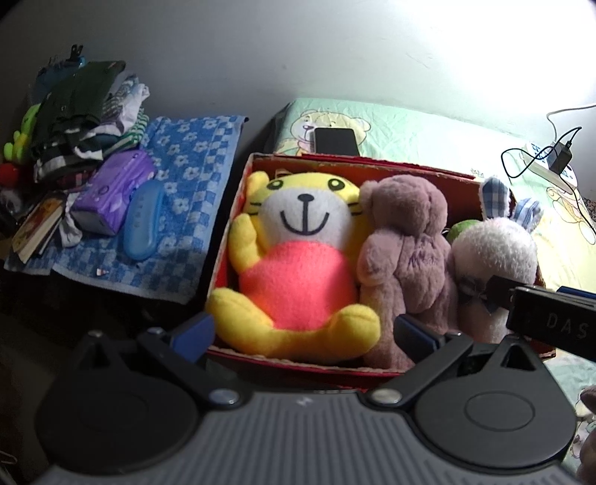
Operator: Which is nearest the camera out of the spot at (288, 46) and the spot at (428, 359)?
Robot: the spot at (428, 359)
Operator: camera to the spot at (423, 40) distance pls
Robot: 16.2 inches
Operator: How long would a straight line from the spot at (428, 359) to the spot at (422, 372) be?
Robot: 0.3 inches
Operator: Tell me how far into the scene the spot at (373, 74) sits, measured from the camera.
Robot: 19.9 inches
